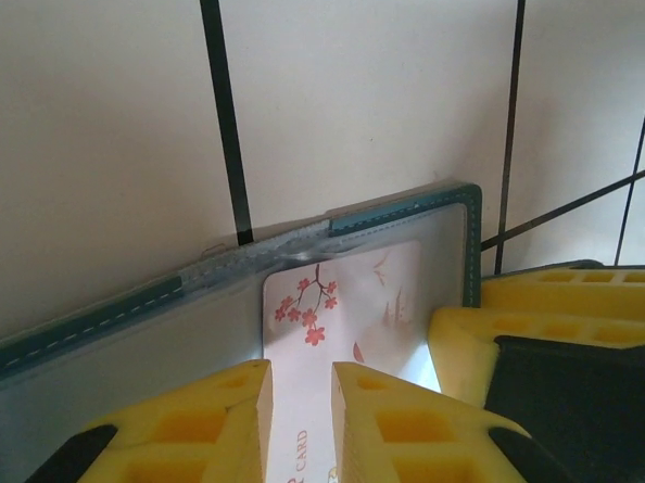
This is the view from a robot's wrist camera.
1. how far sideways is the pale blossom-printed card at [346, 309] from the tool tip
Right by 1.3 centimetres.
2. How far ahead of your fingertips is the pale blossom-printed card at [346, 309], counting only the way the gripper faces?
2.9 centimetres.
